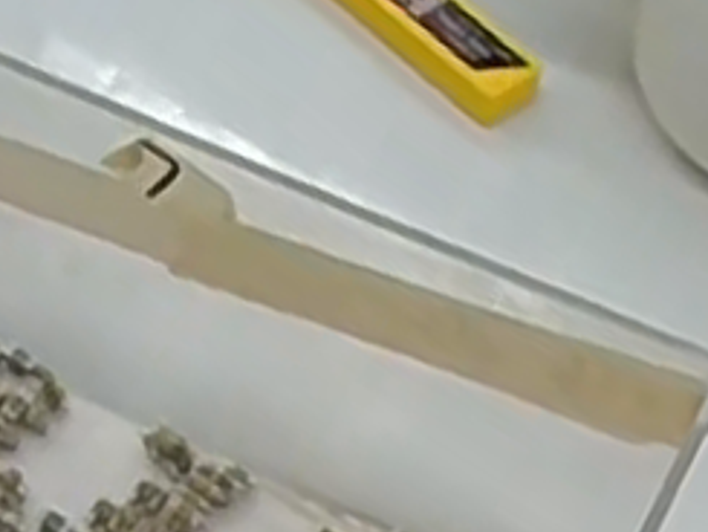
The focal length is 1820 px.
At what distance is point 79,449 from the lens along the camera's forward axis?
299mm

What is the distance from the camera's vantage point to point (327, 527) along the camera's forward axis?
0.956ft

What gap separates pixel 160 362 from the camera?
0.314 m

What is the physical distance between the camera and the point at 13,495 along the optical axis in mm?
292

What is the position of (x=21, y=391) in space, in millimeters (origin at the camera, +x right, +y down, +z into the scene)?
(-56, 21, 305)

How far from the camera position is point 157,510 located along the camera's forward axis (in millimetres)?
292

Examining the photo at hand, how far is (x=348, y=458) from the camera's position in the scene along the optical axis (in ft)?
0.991

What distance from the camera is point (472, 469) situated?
0.298 meters

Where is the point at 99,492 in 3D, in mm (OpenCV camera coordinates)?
(-41, 37, 293)

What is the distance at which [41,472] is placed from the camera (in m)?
0.295

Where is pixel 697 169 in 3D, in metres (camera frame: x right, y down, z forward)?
(0.066, -0.019, 0.352)

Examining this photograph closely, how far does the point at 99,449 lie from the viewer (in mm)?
300
